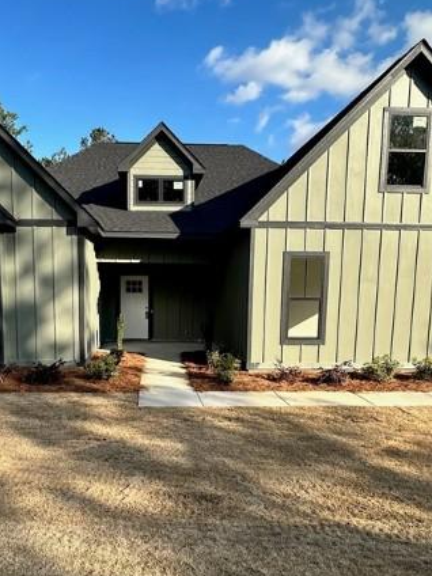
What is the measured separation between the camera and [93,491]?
458 cm

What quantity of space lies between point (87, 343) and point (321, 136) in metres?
6.97

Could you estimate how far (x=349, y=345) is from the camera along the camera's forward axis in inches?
440

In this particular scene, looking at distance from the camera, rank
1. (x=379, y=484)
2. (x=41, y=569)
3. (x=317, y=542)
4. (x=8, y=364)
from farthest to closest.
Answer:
1. (x=8, y=364)
2. (x=379, y=484)
3. (x=317, y=542)
4. (x=41, y=569)

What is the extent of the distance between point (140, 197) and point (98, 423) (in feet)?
29.1

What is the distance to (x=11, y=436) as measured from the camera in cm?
622

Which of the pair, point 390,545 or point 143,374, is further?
point 143,374

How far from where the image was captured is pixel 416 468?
18.4 feet

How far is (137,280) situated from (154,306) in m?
0.93

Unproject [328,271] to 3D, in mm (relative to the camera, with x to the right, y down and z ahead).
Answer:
(2353, -304, 11159)

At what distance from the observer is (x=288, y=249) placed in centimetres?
1104

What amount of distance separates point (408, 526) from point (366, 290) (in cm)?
752

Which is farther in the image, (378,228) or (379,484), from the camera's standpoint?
(378,228)

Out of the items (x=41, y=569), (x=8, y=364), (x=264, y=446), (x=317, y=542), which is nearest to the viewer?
(x=41, y=569)

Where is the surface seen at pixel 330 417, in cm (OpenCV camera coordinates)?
(173, 200, 769)

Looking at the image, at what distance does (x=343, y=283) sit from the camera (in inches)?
441

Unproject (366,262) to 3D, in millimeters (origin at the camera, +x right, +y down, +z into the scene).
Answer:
(3156, -471, 11244)

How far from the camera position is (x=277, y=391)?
9.45 metres

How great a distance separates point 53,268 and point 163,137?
18.3 ft

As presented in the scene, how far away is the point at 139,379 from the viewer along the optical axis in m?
9.99

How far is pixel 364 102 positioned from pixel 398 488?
820 centimetres

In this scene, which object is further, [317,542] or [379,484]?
[379,484]

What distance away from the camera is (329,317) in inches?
437
